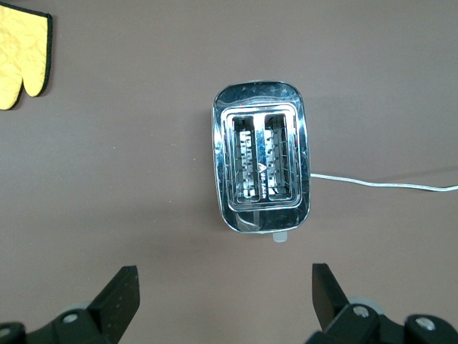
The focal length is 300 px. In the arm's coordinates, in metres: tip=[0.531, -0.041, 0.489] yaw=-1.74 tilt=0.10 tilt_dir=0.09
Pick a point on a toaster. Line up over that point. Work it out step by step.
Toaster: at (261, 165)
Going straight down, the gripper lands at: (242, 192)
Offset right in the picture ≈ 0.032 m
Offset up in the picture ≈ 0.047 m
Picture right, in the arm's axes = (cos(yaw), sin(yaw)) = (cos(-1.74), sin(-1.74)) = (-0.168, -0.986)
Picture up, in the arm's axes = (-sin(yaw), cos(yaw)) = (0.986, -0.168)
Move = offset right · picture right + offset up · picture up = 0.032 · (-0.168, -0.986) + 0.047 · (0.986, -0.168) = (0.041, -0.039) m
Target = tip + move = (0.531, -0.041) + (0.041, -0.039) = (0.572, -0.080) m
Distance to move = √(0.041² + (-0.039)²) = 0.057 m
Already lined up (within 0.02 m)? 0.057 ≥ 0.02, so no
